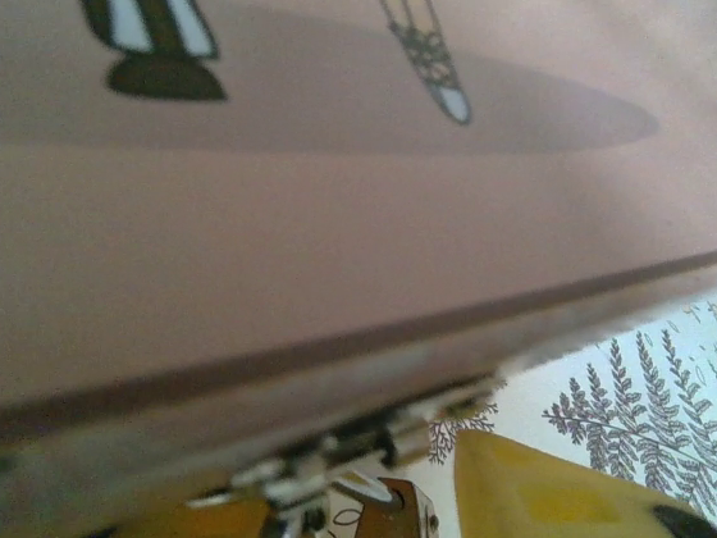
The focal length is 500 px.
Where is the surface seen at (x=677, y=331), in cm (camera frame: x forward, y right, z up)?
(20.6, 13.7, -2.7)

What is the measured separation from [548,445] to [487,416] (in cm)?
2.4

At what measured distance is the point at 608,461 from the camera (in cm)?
15.3

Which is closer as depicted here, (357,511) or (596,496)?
(596,496)

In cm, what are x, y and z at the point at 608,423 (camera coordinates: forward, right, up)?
(16.1, 8.3, -5.1)

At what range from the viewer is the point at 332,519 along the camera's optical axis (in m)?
0.106

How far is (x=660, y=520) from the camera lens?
0.192 ft

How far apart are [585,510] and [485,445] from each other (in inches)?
0.73

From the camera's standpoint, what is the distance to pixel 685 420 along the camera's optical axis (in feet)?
0.595

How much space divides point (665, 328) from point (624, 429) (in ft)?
0.204

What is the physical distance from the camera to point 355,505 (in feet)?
0.358

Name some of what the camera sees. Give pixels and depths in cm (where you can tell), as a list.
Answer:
- pink box (347, 247)
- metal hasp (347, 457)
- padlock (388, 537): 9.2 cm

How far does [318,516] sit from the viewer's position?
94 mm

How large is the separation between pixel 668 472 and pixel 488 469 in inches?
5.20

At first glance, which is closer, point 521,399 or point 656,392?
point 521,399

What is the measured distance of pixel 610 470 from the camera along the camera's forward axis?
15.1 centimetres

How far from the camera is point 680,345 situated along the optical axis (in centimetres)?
20.3
